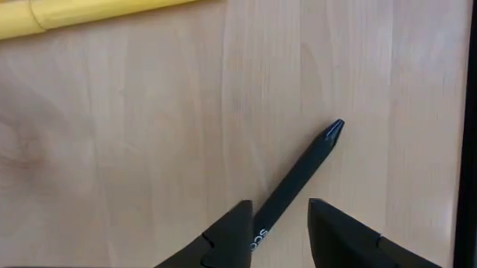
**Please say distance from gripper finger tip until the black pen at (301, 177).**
Measured at the fingertips, my distance to the black pen at (301, 177) is 33 millimetres.

